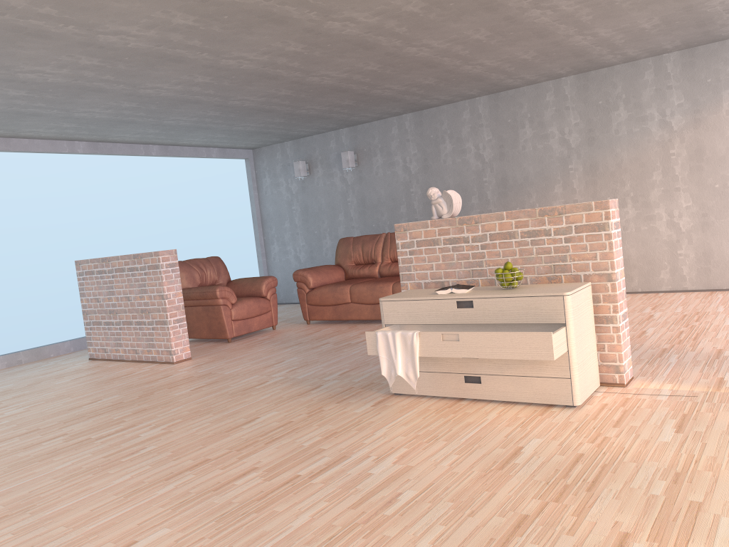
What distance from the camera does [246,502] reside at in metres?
2.58

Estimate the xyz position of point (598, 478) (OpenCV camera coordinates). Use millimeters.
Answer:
(897, 788, 2423)

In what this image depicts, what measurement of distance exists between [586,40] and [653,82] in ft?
4.71

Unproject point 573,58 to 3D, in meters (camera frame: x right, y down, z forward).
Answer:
(2.05, -2.11, 6.19)

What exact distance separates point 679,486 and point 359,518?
1166 mm

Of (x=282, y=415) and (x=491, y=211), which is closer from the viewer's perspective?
(x=282, y=415)

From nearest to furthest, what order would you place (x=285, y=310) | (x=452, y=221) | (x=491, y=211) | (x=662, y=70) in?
1. (x=452, y=221)
2. (x=662, y=70)
3. (x=491, y=211)
4. (x=285, y=310)

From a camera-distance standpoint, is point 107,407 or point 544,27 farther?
point 544,27

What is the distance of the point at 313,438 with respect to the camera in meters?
3.29

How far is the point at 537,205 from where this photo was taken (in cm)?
744

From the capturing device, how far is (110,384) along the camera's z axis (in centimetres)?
528

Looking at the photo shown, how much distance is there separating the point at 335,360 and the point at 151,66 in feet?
8.93

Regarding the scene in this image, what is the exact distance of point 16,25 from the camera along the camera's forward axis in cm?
373

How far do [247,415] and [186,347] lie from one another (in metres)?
2.34

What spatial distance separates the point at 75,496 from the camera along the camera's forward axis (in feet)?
9.40

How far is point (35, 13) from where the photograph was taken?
3.58 m

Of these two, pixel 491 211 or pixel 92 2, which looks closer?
pixel 92 2

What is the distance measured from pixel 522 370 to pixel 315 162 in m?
6.41

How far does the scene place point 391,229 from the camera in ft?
28.3

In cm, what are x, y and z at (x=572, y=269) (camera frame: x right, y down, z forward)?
(120, -2, 364)

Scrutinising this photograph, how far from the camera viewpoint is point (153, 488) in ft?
9.32

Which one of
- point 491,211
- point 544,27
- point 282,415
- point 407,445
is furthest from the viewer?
point 491,211

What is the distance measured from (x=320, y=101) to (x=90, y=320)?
336 cm
